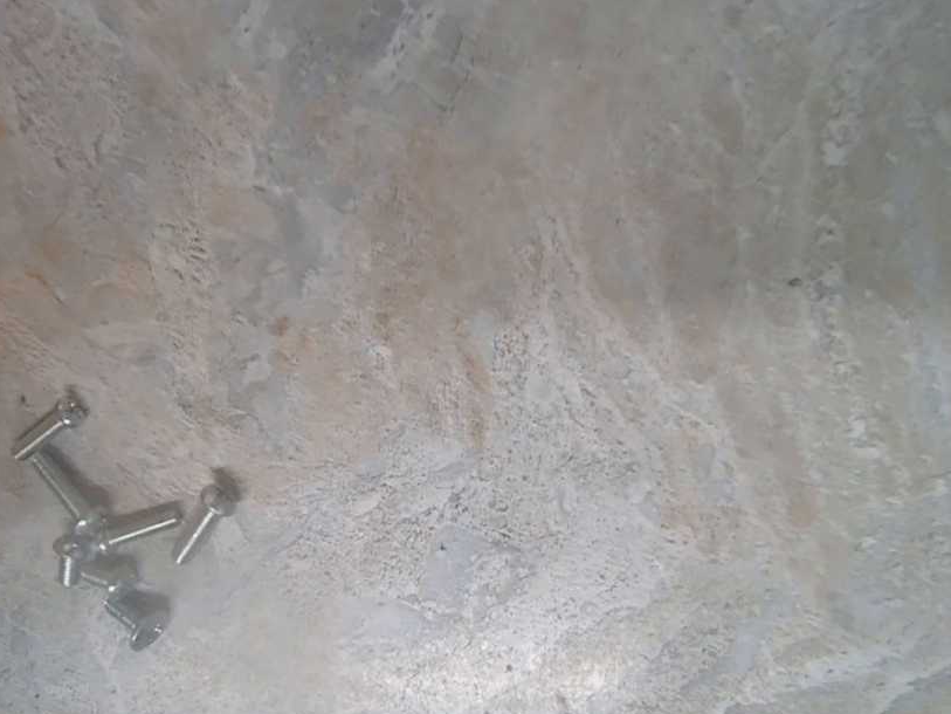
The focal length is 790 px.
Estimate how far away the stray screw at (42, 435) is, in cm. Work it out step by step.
True span: about 2.4 cm
Edge pixels: (15, 459), (81, 403)
Span in pixels = sqrt((81 - 15)^2 + (459 - 403)^2) = 87 px
Depth = focal length * true span / span in pixels = 790 * 2.4 / 87 = 21.8 cm
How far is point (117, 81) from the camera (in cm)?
19.3
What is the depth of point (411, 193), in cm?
19.1
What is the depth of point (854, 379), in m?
0.189
